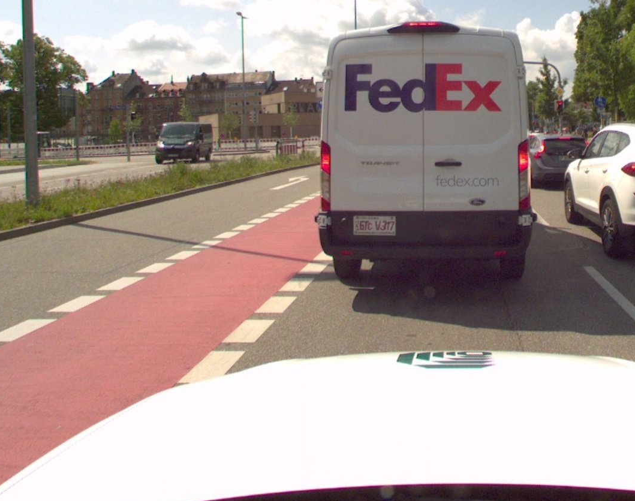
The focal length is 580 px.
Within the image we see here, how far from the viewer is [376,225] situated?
208 inches

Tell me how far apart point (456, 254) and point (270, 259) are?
3.03m

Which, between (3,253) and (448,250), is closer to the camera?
(448,250)

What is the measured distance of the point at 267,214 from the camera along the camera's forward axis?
37.6 ft

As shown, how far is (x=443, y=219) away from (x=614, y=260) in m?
2.74

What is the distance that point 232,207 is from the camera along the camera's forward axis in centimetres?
1283

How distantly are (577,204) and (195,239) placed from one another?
5.79 m

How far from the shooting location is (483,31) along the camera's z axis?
16.3 ft

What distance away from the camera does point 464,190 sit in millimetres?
5078

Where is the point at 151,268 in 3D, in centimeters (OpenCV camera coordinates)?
(-181, 15, 740)

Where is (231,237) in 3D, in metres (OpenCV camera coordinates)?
(-1.19, -0.24, 9.26)

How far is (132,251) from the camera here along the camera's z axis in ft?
27.9

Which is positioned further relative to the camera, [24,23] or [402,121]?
[24,23]

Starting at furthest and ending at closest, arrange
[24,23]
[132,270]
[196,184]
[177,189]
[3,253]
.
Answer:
1. [196,184]
2. [177,189]
3. [24,23]
4. [3,253]
5. [132,270]

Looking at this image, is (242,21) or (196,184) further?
(242,21)

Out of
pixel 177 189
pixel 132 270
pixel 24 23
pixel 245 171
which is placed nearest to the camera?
pixel 132 270

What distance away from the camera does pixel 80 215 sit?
1150cm

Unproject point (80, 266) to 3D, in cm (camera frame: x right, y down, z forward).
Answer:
(-265, 11, 765)

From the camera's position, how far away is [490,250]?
197 inches

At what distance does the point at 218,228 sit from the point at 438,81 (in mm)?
5814

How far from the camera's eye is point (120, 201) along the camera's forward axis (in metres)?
13.1

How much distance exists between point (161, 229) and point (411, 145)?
5982 millimetres

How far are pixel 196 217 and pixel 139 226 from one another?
1096mm
